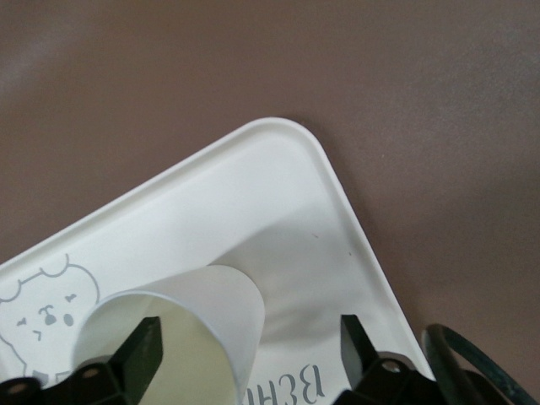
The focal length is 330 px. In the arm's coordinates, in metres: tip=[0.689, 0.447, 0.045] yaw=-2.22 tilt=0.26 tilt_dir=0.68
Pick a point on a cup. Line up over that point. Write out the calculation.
Cup: pixel (211, 313)
Going straight down, the gripper lands at: (250, 322)
Offset right in the image ≈ -0.008 m
Offset up in the image ≈ 0.015 m
Image right, in the arm's axes = (cos(yaw), sin(yaw)) = (cos(-2.22), sin(-2.22)) = (-0.605, -0.797)
Image up, in the arm's axes = (-sin(yaw), cos(yaw)) = (0.797, -0.605)
Move = offset right * image right + offset up * image up = -0.008 * (-0.605, -0.797) + 0.015 * (0.797, -0.605) = (0.017, -0.003) m
New position = tip + move = (0.689, 0.447) + (0.017, -0.003) = (0.706, 0.444) m
Length of the move = sqrt(0.017^2 + (-0.003)^2) = 0.017 m
Lined up already (within 0.02 m)? 0.017 < 0.02, so yes
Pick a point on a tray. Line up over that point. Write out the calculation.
Tray: pixel (278, 186)
Going straight down, the gripper lands at: (250, 322)
Offset right in the image ≈ 0.006 m
Offset up in the image ≈ 0.068 m
Image right, in the arm's axes = (cos(yaw), sin(yaw)) = (cos(-2.22), sin(-2.22)) = (-0.605, -0.797)
Image up, in the arm's axes = (-sin(yaw), cos(yaw)) = (0.797, -0.605)
Move = offset right * image right + offset up * image up = 0.006 * (-0.605, -0.797) + 0.068 * (0.797, -0.605) = (0.051, -0.046) m
New position = tip + move = (0.689, 0.447) + (0.051, -0.046) = (0.740, 0.401) m
Length of the move = sqrt(0.051^2 + (-0.046)^2) = 0.069 m
Lined up already (within 0.02 m)? 0.069 >= 0.02, so no
